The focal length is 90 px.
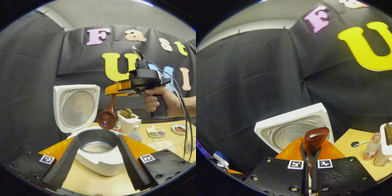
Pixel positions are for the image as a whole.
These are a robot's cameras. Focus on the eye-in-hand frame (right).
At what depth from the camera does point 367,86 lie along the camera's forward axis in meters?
0.33

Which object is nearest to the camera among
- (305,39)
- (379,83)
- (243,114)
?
(379,83)

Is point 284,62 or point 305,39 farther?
point 284,62

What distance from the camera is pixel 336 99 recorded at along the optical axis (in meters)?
0.51

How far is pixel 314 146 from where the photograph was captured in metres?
0.08

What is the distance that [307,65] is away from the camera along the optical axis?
592 mm

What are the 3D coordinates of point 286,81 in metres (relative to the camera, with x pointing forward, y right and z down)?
(0.784, -0.069, -0.167)

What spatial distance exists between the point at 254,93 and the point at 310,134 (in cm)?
77.1

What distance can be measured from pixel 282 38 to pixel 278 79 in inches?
19.17

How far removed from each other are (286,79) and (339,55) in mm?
512

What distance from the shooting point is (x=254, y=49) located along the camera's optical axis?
2.236 ft

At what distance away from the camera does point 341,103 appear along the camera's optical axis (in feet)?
1.59

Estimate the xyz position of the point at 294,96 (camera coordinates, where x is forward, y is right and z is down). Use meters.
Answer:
(0.773, 0.003, -0.015)

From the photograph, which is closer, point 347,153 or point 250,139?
point 347,153

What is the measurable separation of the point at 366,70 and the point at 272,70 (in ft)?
2.51

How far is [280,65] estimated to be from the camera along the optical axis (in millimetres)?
791

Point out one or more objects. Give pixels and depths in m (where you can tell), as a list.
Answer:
- small bottle [371,147]: 0.166 m
- spoon [314,137]: 0.079 m
- lid [295,128]

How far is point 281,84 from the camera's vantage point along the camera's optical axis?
0.84m
